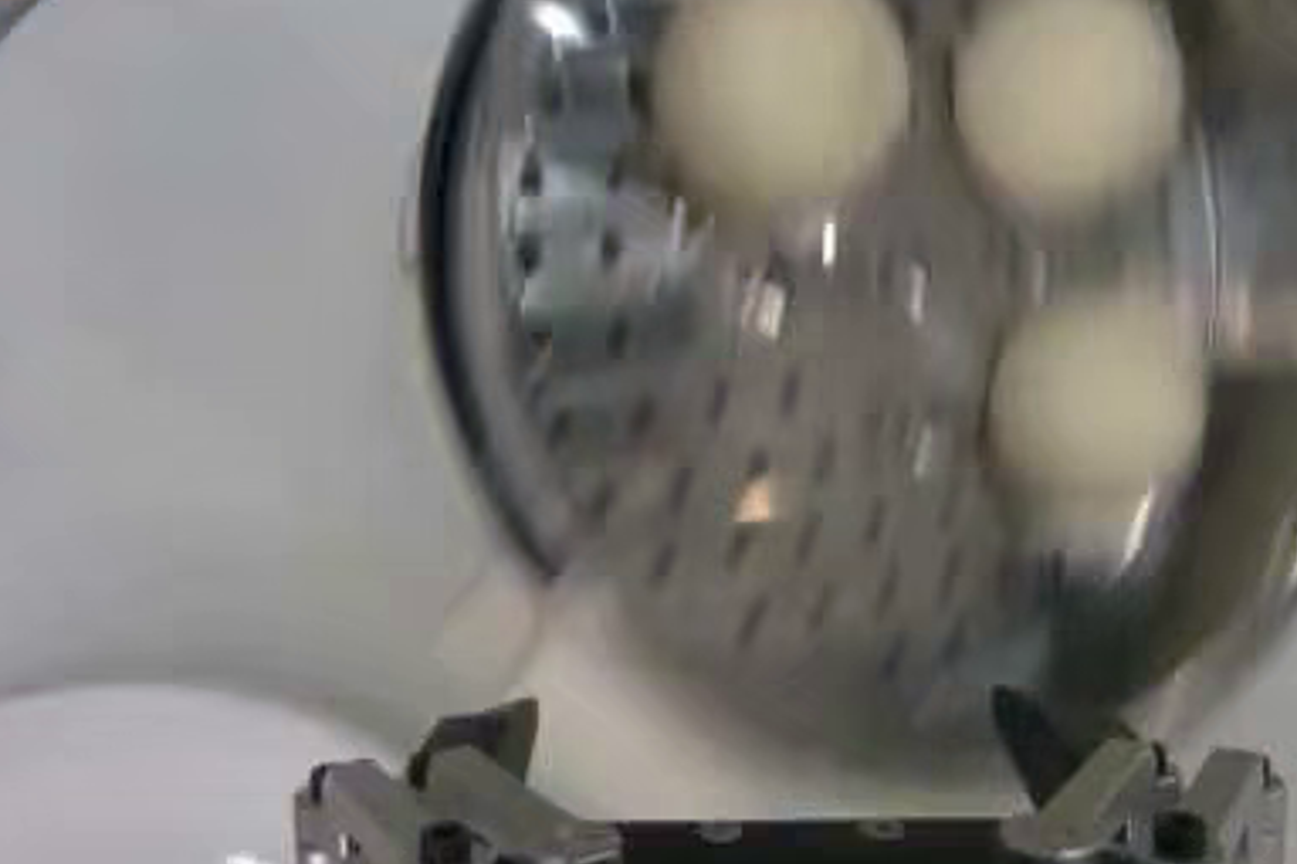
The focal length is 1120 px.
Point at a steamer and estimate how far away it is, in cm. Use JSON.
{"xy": [651, 428], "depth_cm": 33.2}
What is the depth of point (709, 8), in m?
0.315
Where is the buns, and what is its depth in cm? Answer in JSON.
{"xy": [783, 69], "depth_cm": 30.5}
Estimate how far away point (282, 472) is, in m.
0.429
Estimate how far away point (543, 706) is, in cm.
27.3
